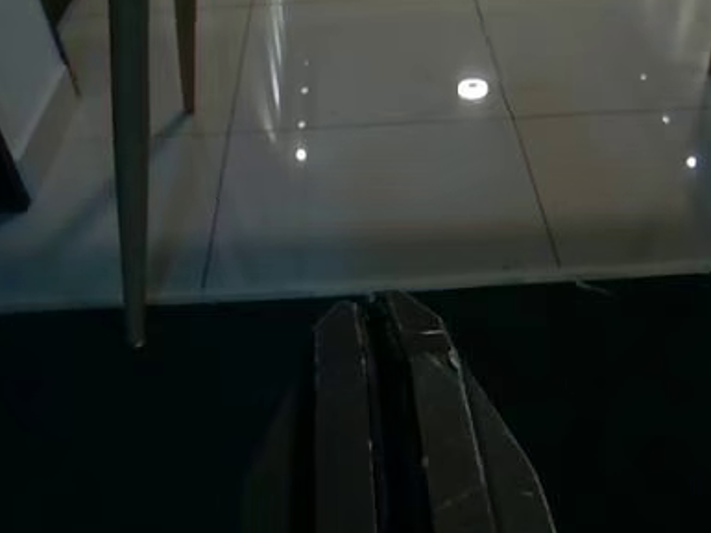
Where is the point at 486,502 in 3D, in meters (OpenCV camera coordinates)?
(0.012, 0.022, 0.072)

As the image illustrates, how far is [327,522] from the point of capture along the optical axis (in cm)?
7.1

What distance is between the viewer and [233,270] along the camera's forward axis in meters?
1.160

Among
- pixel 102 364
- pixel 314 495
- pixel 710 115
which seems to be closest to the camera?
pixel 314 495

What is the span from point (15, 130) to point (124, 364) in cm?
49.3

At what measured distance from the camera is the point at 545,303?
108.3 centimetres

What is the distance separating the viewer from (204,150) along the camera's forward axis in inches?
54.00

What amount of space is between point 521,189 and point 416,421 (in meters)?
1.217

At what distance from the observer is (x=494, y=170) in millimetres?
1297

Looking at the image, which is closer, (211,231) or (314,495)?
(314,495)

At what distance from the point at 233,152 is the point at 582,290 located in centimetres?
64.9

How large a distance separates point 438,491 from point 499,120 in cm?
137.6

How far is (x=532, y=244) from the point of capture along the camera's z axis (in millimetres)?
1171

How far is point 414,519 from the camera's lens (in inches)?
2.81

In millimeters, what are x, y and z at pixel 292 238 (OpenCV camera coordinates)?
(-100, -44, 1201)

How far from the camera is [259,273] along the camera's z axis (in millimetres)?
1151

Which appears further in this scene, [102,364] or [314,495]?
[102,364]

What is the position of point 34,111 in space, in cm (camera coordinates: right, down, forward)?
(-57.0, -27.5, 131.0)

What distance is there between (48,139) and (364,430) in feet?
4.662

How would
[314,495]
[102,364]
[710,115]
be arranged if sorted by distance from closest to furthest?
1. [314,495]
2. [102,364]
3. [710,115]

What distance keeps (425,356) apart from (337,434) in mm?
16

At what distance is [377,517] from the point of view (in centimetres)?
7.2
